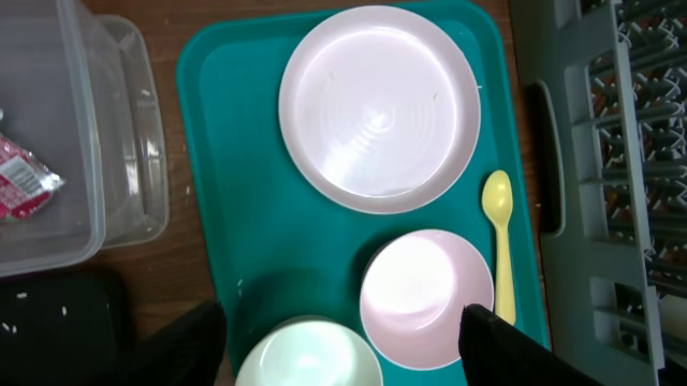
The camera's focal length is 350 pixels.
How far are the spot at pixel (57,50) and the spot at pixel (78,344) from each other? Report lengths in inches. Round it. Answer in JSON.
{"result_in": 10}
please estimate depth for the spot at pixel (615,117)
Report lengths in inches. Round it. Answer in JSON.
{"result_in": 11}
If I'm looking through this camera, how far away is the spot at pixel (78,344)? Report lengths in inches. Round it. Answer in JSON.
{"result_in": 11}
